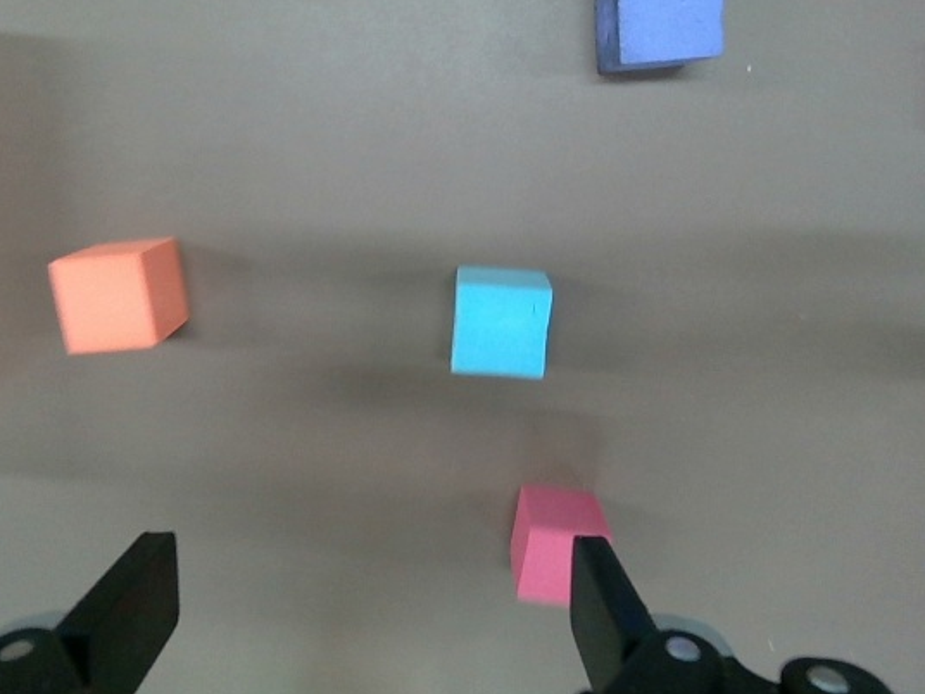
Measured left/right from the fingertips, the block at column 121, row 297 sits 182 millimetres left.
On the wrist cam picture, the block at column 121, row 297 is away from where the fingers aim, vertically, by 39 millimetres up.
